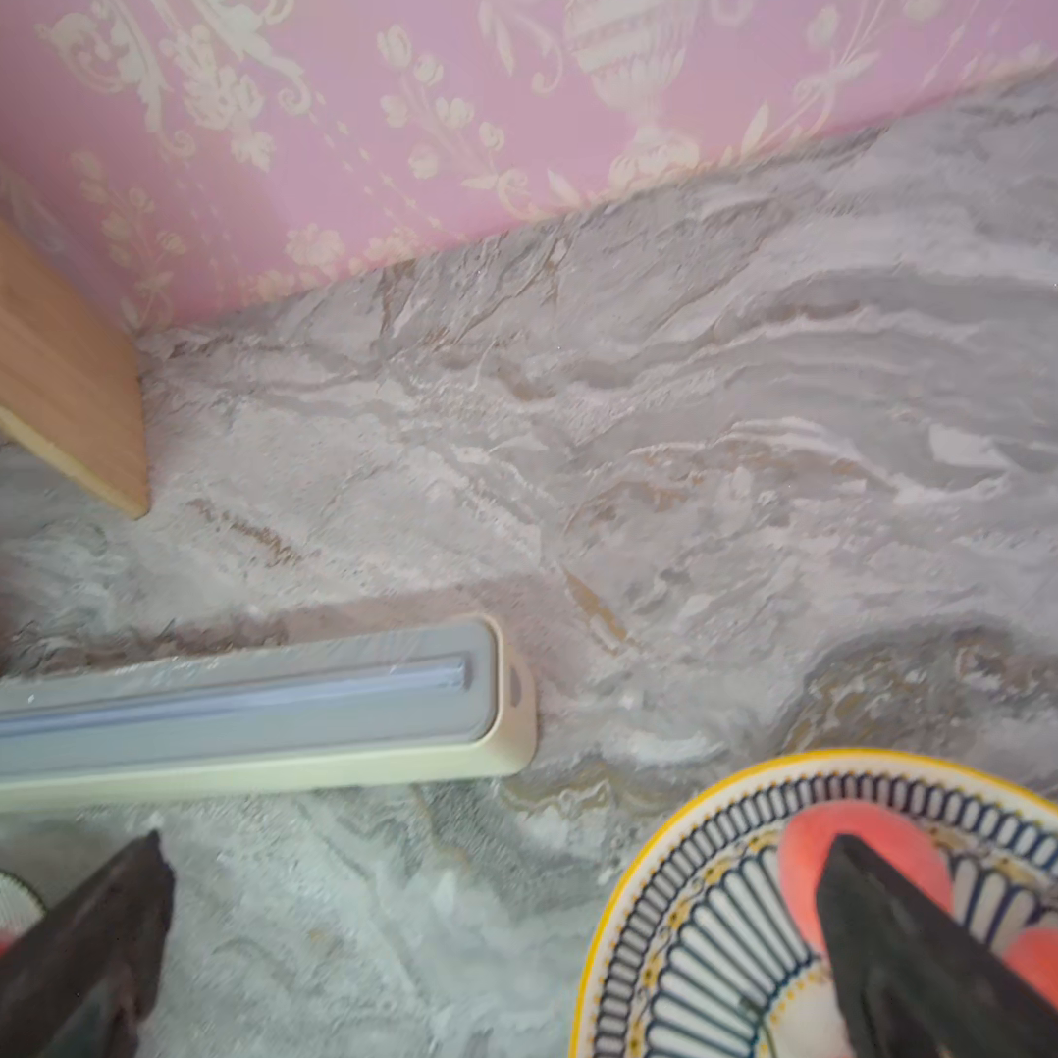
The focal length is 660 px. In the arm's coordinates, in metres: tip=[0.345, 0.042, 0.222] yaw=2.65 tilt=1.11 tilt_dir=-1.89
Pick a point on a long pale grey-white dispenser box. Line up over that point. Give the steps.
Long pale grey-white dispenser box: pixel (217, 712)
Going straight down, the gripper lands at: (660, 959)
Error right in the image ≈ -0.183 m
Error up in the image ≈ 0.090 m
Image right, in the arm's axes = (cos(yaw), sin(yaw)) = (cos(2.65), sin(2.65)) = (-0.882, 0.472)
Image up, in the arm's axes = (-sin(yaw), cos(yaw)) = (-0.472, -0.882)
Move = error right * image right + error up * image up = -0.183 * (-0.882, 0.472) + 0.090 * (-0.472, -0.882) = (0.119, -0.166) m
Goal = tip + move = (0.345, 0.042) + (0.119, -0.166) = (0.464, -0.124) m
Length of the move = sqrt(0.119^2 + (-0.166)^2) = 0.204 m
Already lined up (within 0.02 m)? 0.204 >= 0.02, so no
